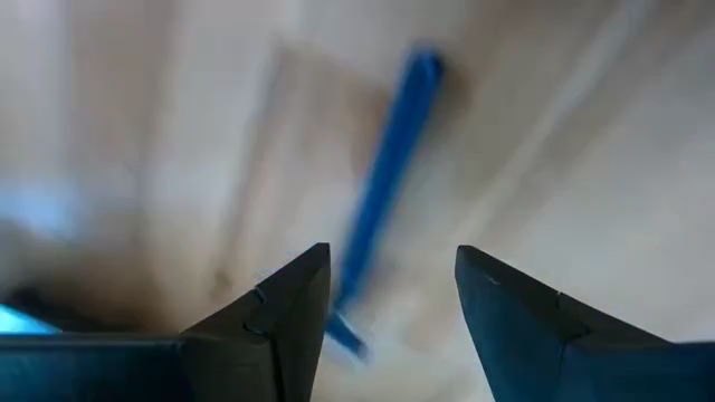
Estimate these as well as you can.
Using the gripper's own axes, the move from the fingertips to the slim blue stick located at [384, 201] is 0 centimeters left, 1 centimeter up and 4 centimeters forward.
